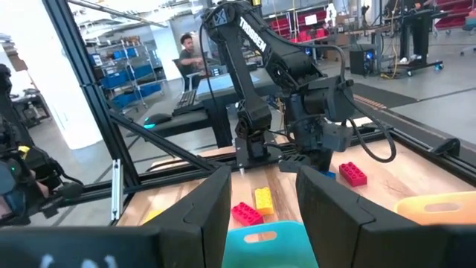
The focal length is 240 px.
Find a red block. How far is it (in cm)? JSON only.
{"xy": [354, 176], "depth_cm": 50.2}
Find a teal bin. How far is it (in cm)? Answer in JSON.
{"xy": [285, 251], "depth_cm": 35.0}
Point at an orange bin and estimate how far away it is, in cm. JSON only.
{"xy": [447, 208], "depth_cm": 32.8}
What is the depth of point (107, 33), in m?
4.561
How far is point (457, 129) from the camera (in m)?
2.163
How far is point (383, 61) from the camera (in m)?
4.311
